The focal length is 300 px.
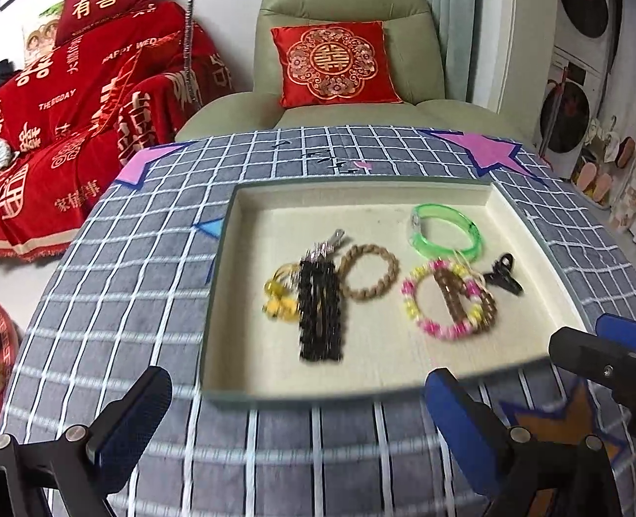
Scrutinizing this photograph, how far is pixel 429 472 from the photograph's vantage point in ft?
0.454

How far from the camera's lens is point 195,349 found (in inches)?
7.84

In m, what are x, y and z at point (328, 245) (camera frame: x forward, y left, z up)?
(0.255, -0.009, 0.011)

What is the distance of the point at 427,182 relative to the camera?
0.302 metres

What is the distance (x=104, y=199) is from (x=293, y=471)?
408mm

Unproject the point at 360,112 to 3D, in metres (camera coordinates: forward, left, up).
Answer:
(0.850, -0.134, 0.449)

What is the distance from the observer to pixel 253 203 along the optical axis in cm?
30.2

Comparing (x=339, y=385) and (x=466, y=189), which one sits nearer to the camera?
(x=339, y=385)

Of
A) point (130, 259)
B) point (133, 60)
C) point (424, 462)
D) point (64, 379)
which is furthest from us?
point (133, 60)

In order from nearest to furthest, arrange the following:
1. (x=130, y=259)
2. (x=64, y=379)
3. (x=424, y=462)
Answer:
1. (x=424, y=462)
2. (x=64, y=379)
3. (x=130, y=259)

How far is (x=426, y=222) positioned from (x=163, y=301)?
0.259m

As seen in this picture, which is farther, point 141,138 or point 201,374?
point 141,138

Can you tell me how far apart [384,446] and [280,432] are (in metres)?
0.064

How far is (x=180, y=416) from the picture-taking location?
16.2cm

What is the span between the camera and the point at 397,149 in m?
0.423

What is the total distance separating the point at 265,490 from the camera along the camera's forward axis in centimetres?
13.3

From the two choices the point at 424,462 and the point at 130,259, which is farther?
the point at 130,259

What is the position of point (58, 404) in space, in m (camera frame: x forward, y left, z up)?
(0.152, 0.203, -0.111)

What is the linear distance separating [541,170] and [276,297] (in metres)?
0.525

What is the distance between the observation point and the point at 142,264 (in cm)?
25.8

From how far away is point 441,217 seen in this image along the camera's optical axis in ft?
0.978

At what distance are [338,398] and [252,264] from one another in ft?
0.462

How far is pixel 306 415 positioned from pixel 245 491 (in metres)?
0.061
